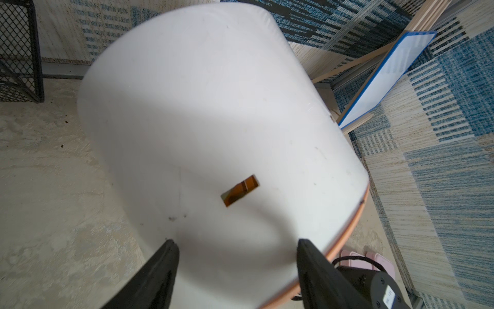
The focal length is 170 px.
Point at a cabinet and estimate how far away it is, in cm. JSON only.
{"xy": [200, 106], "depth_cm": 10.3}
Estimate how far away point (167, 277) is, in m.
0.08
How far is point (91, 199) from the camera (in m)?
0.25
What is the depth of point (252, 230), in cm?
9.4
